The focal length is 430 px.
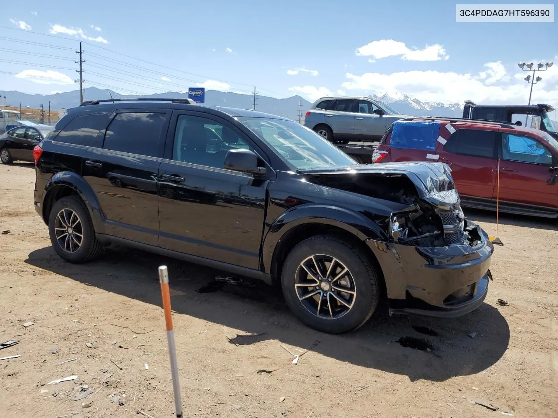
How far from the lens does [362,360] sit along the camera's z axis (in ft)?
10.2

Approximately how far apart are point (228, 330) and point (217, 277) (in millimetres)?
1294

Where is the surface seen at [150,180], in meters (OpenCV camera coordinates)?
(-1.28, -0.28, 4.25)

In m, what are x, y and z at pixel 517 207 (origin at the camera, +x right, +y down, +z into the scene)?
(4.53, -0.02, 8.14)

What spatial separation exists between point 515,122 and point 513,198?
7.54 m

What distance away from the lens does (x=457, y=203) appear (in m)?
3.76

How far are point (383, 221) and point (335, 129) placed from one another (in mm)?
11274

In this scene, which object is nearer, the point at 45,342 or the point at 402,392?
the point at 402,392

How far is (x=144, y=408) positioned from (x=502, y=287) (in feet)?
12.8

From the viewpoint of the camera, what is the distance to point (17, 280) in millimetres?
4449

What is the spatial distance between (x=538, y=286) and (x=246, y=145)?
11.7ft

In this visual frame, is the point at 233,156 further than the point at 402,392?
Yes

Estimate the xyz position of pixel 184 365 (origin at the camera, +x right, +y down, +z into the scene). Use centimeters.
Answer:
(-66, 108, 296)

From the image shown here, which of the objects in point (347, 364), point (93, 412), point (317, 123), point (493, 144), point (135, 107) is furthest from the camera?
point (317, 123)

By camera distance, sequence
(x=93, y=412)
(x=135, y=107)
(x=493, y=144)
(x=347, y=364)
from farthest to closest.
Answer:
(x=493, y=144), (x=135, y=107), (x=347, y=364), (x=93, y=412)

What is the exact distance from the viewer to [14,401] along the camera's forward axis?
8.34 feet

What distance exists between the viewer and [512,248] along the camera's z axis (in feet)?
20.6

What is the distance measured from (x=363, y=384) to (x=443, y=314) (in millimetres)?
840

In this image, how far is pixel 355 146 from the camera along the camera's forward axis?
13.4m

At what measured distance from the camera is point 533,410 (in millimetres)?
2602

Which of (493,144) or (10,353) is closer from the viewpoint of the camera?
(10,353)

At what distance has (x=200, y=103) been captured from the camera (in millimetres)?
4418

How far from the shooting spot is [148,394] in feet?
8.62
